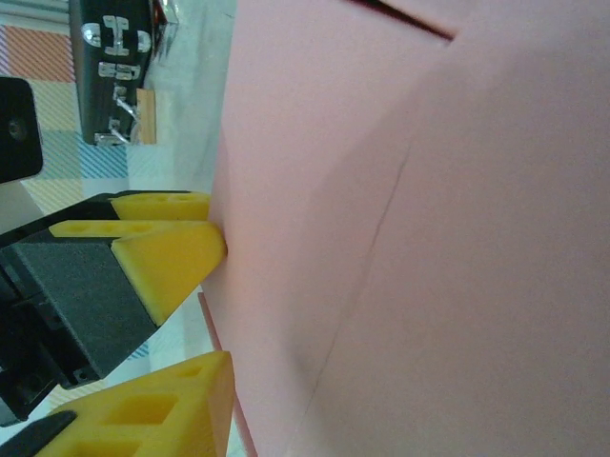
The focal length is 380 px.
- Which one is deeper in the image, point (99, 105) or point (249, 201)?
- point (99, 105)
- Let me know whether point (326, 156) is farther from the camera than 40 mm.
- yes
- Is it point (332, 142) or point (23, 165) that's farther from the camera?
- point (23, 165)
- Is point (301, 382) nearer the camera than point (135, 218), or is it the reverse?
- point (301, 382)
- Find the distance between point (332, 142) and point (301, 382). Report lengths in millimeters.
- around 61 mm
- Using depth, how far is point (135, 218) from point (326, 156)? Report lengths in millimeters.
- around 134 mm
